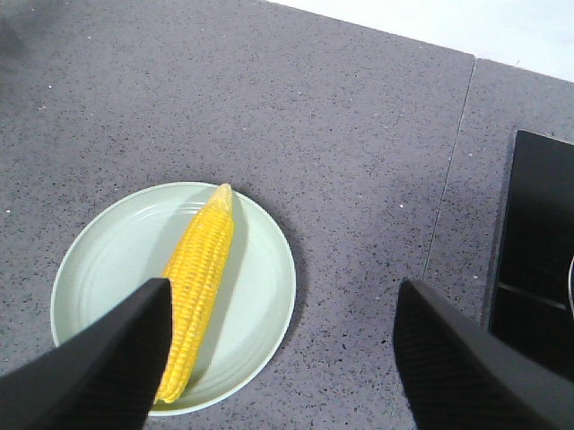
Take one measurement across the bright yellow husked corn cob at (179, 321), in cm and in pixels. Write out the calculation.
Real span ≈ 17.4 cm
Edges: (157, 399), (217, 188)
Span in pixels = √((217 - 157)² + (399 - 188)²) = 219 px
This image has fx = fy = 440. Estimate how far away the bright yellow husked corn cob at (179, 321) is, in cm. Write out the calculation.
Distance = focal length × real span / span in pixels = 440 × 17.4 / 219 = 35.0 cm
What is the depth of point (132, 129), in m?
0.48
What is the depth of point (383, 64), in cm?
54.2
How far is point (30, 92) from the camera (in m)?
0.50
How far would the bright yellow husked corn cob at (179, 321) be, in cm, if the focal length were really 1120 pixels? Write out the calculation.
Distance = focal length × real span / span in pixels = 1120 × 17.4 / 219 = 89.0 cm
